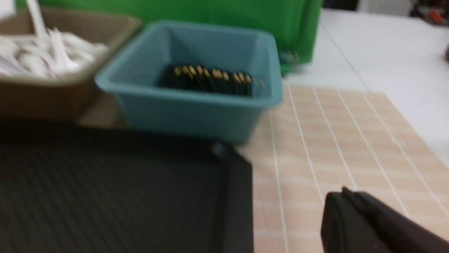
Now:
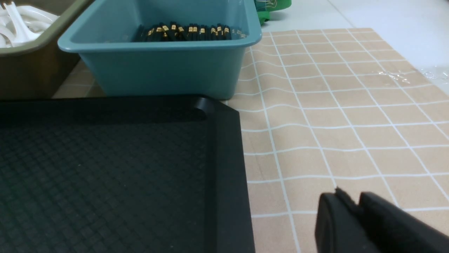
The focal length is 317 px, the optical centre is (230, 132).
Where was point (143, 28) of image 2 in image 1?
[171, 67]
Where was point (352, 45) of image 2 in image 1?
[365, 108]
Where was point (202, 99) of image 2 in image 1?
[219, 146]
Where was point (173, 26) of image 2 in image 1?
[198, 68]
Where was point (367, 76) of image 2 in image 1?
[376, 142]
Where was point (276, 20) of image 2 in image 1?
[296, 72]
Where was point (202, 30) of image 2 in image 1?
[226, 76]
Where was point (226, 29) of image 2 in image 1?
[247, 78]
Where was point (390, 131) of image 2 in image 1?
[393, 202]
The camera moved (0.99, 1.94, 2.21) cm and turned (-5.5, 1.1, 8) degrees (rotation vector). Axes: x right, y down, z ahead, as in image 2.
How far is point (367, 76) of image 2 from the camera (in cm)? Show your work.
In image 1: (376, 142)
Lens distortion: small
Corrected for the turn = (376, 142) rotated by (5.5, -1.1, -8) degrees = (367, 92)
Parallax in y = 92 - 76 = 16 px
Pixels from centre = 92 - 132 = -40 px
Depth = (focal length * move down - pixels from centre * move ahead) / parallax = (317 * 1.94 - (-40) * 2.21) / 16 = (614.98 - (-88.4)) / 16 = 703.38 / 16 = 44.0 cm
